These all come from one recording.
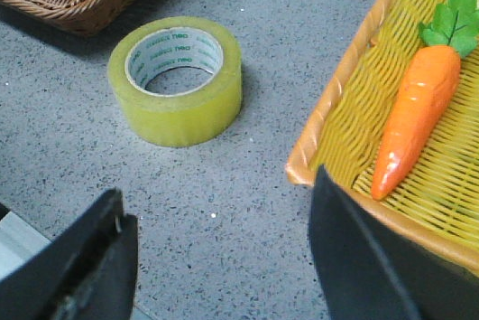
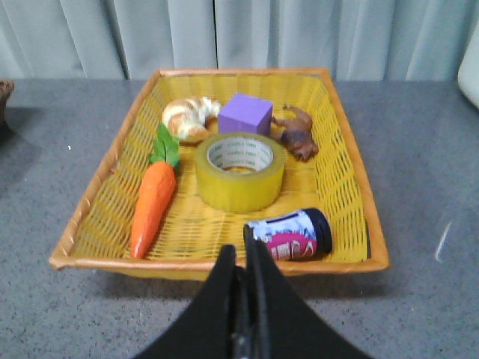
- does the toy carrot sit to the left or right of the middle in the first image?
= right
